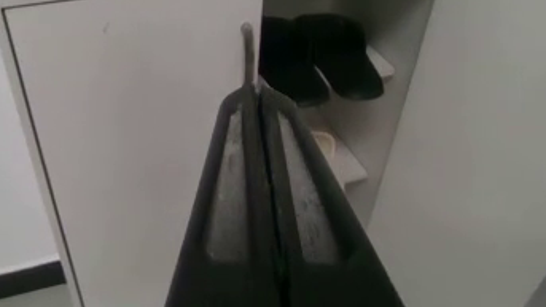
Q: distance camera the spot at (360,136)
[a] 80.2 centimeters
[b] 120.2 centimeters
A: [a]
Q: Say whether the spot at (476,299) sits closer to the lens than the spot at (89,196) does.
[a] No
[b] Yes
A: [a]
Q: Straight-line distance, the spot at (476,299) to the spot at (89,196)?
[a] 50.6 centimeters
[b] 105.9 centimeters
A: [a]
